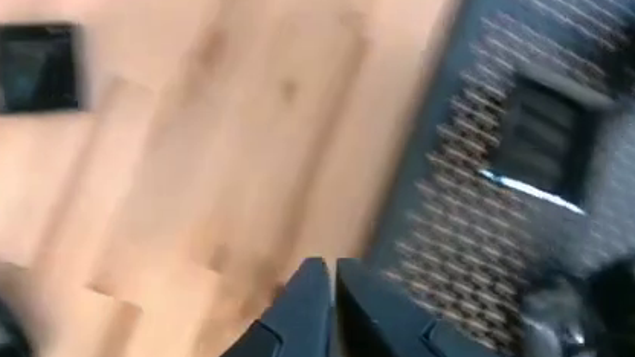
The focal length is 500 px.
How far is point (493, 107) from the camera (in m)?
0.267
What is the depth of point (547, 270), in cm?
27.7
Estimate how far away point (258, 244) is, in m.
0.393
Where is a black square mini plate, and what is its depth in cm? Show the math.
Position in the image: (34, 51)
Opposite edges: (32, 24), (36, 111)
Apparent size = √((36 − 32)² + (111 − 24)²) = 87 px
Actual size ≈ 6.0 cm
Distance from the camera = focal length × actual size ÷ apparent size = 500 × 6.0 ÷ 87 = 34.5 cm
